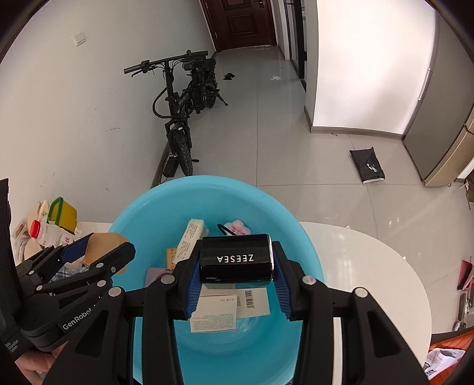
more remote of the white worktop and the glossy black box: The white worktop.
